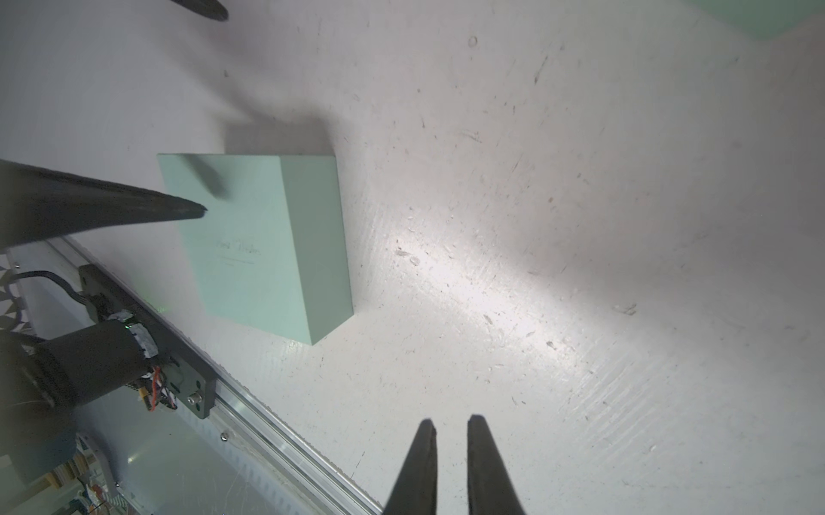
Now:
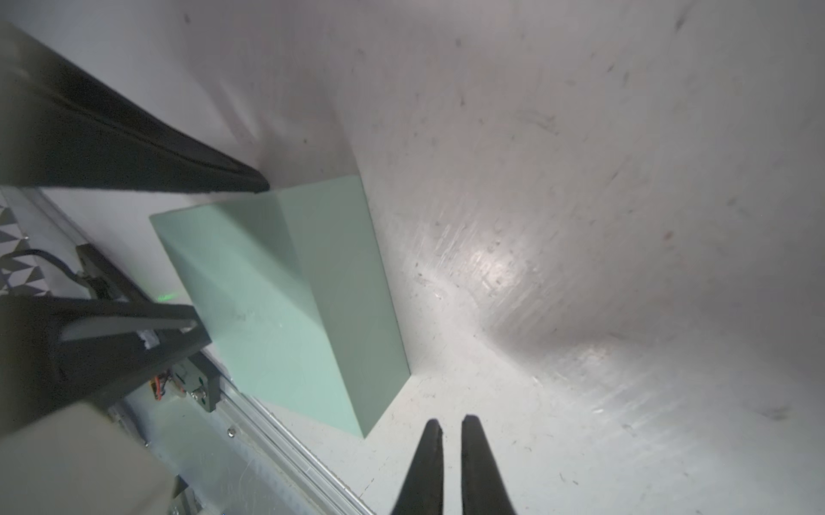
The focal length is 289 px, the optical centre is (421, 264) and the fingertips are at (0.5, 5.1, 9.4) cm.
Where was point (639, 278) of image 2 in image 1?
[539, 230]
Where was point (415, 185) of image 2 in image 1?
[394, 182]
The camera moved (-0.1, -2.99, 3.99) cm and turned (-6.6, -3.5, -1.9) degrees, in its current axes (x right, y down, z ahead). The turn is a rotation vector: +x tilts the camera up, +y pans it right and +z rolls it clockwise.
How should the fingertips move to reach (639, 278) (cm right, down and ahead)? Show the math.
In image 1: (539, 230)
Lens distortion: small
Corrected for the turn = (539, 230) rotated by (6.6, 3.5, 1.9) degrees = (565, 199)
Disparity in y = 199 - 278 = -79 px
Pixels from centre = 199 - 264 = -65 px
Depth = (focal length * move down - pixels from centre * move ahead) / disparity = (289 * (-2.99) - (-65) * 3.99) / (-79) = (-864.11 - (-259.35)) / (-79) = -604.76 / (-79) = 7.7 cm
Right of the camera = (x - centre x) * depth / focal length = (639 - 421) * 7.7 / 289 = 5.8 cm
Down from the camera = (y - centre y) * depth / focal length = (278 - 264) * 7.7 / 289 = 0.4 cm
From the fingertips = (right, down, depth) - fingertips = (5.8, 0.4, 7.7) - (0.5, 5.1, 9.4) = (5.3, -4.7, -1.7) cm
If I closed now, would that point be between the fingertips? no
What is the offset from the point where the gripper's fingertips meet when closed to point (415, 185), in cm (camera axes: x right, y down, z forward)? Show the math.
In image 1: (394, 182)
Lens distortion: small
Corrected for the turn = (394, 182) rotated by (6.6, 3.5, 1.9) degrees = (414, 144)
Disparity in y = 144 - 185 = -41 px
Pixels from centre = 144 - 264 = -120 px
Depth = (focal length * move down - pixels from centre * move ahead) / disparity = (289 * (-2.99) - (-120) * 3.99) / (-41) = (-864.11 - (-478.8)) / (-41) = -385.31 / (-41) = 9.4 cm
Right of the camera ≈ -0.2 cm
Down from the camera ≈ -2.4 cm
From the fingertips = (right, down, depth) - fingertips = (-0.2, -2.4, 9.4) - (0.5, 5.1, 9.4) = (-0.7, -7.5, 0.0) cm
If I closed now, would that point be between the fingertips? no
